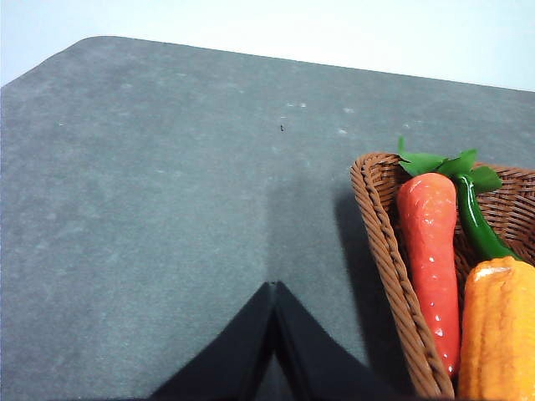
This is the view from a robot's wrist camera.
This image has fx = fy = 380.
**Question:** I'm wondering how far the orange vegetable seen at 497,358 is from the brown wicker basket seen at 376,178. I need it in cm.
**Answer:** 15.4

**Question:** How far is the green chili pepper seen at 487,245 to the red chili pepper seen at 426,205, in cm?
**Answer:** 6.1

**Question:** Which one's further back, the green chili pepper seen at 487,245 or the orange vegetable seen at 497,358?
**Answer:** green chili pepper

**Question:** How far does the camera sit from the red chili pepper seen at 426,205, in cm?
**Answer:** 26.2

